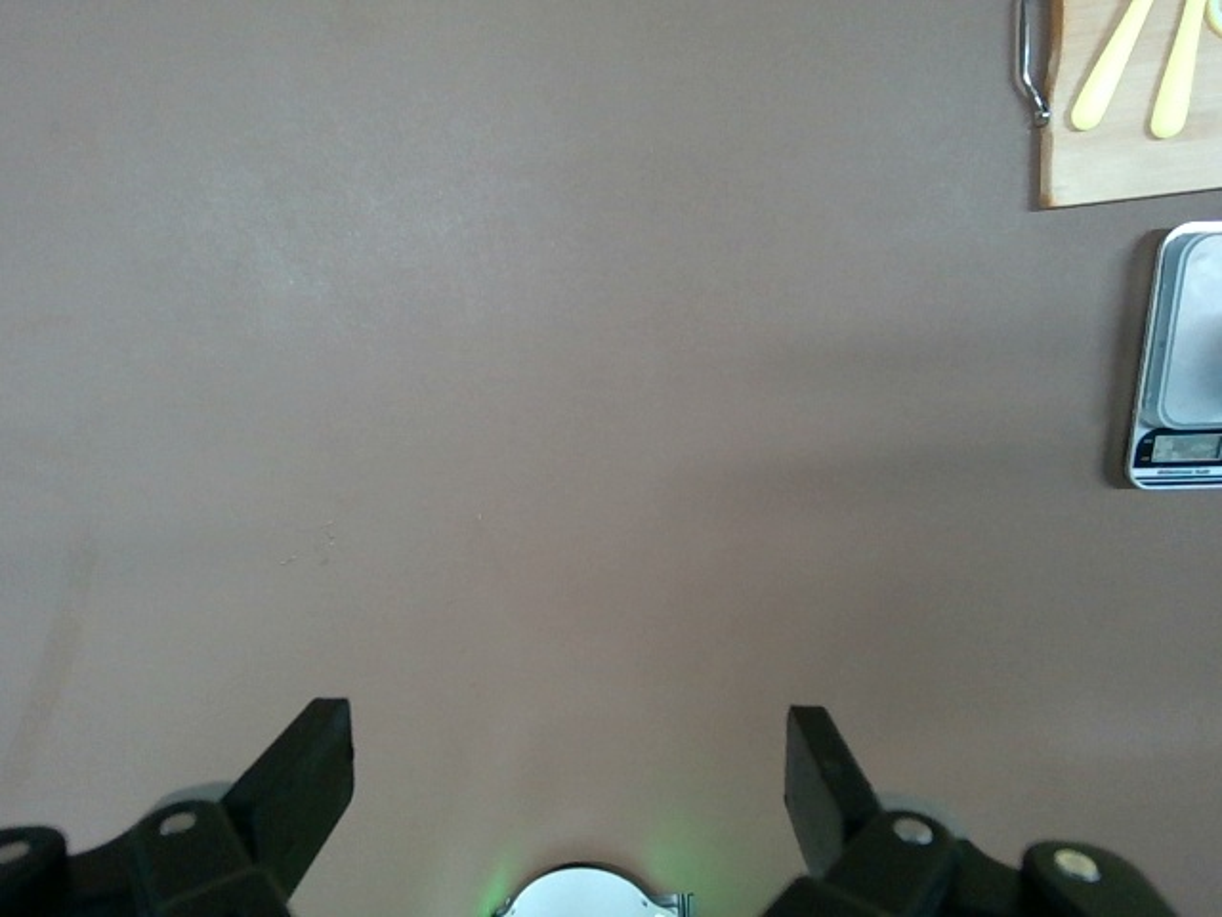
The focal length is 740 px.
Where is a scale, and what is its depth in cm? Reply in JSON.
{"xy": [1177, 405], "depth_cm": 55.6}
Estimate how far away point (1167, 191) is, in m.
0.54
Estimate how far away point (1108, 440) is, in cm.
60.0
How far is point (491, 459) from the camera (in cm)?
60.8
